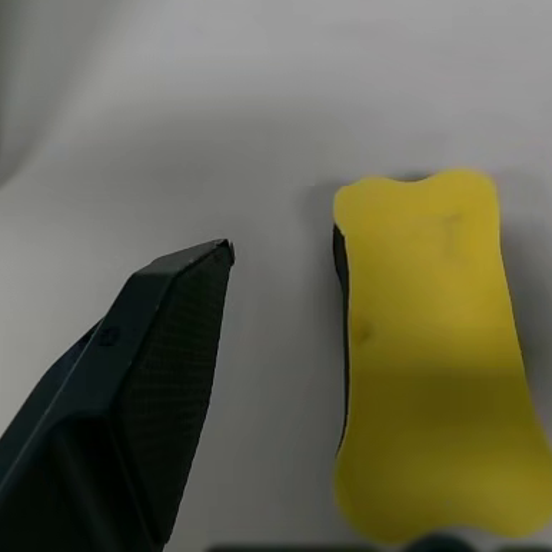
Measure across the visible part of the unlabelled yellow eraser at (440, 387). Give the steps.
True size ≈ 6.9 cm
Edges: (424, 177), (451, 525)
Size in pixels = sqrt((451 - 424)^2 + (525 - 177)^2) = 349 px
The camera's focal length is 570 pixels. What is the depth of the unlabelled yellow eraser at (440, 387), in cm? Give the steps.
Depth = focal length * true size / size in pixels = 570 * 6.9 / 349 = 11.3 cm
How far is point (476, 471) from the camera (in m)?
0.100
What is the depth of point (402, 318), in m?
0.113
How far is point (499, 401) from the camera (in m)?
0.105
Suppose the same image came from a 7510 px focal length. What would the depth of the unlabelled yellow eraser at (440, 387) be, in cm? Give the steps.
Depth = focal length * true size / size in pixels = 7510 * 6.9 / 349 = 148.5 cm
